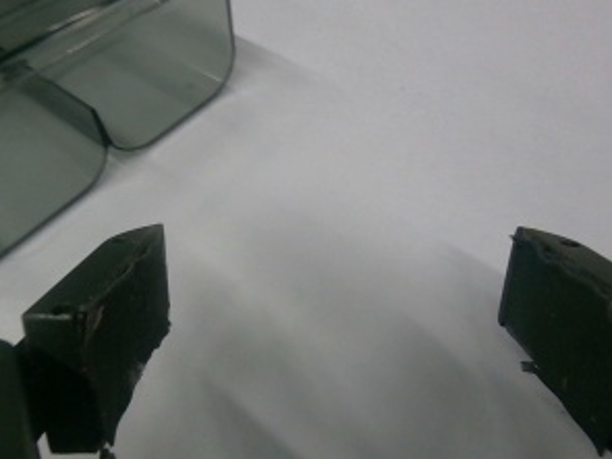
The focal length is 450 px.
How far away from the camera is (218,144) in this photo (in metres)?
0.163

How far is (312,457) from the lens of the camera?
105 mm

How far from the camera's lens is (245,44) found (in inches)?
7.81

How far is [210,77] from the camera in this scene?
0.566ft

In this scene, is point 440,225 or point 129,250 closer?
point 129,250

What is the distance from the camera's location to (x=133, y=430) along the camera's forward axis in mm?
107

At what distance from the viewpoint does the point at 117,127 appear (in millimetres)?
157

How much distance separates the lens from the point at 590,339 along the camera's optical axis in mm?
74

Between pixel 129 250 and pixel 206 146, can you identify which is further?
pixel 206 146

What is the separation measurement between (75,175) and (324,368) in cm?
10.4

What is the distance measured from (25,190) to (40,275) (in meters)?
0.034

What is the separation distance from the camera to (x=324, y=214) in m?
0.146

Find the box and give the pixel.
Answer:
(7, 109)

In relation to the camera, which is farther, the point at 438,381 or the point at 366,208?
the point at 366,208

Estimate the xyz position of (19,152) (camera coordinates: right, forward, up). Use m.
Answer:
(-0.101, 0.154, 0.027)

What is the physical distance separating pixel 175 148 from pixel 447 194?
3.78 inches

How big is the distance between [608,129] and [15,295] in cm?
21.0

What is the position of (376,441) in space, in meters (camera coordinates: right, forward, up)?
(0.017, 0.108, -0.051)
